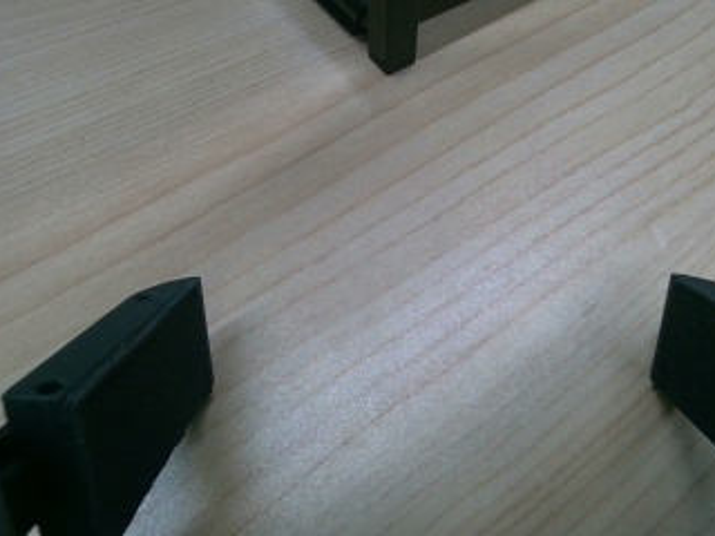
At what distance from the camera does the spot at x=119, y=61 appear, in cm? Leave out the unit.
18.8
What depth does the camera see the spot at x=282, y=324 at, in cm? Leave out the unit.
13.7
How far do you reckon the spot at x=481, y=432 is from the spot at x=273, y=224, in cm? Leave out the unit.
8.5
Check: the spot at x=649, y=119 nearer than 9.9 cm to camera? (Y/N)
N
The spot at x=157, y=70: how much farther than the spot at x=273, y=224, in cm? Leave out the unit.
3.3
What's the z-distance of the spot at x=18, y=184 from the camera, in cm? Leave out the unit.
16.4
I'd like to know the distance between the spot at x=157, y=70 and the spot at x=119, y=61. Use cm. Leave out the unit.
1.6
